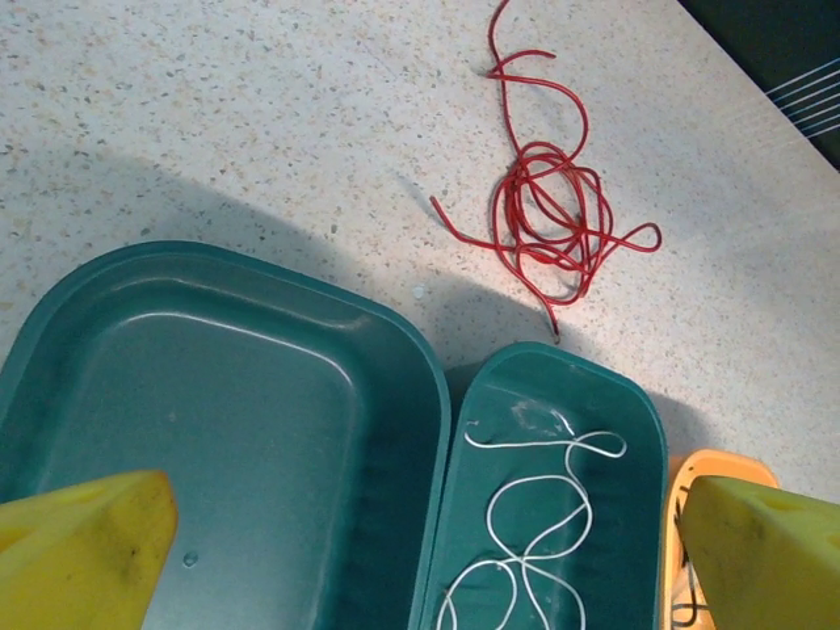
Measured left/right from the fingertips, the orange tray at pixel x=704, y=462 sits 186 mm to the right.
Projected onto the approach axis, the distance from the fingertips to the orange tray comes to 194 mm.
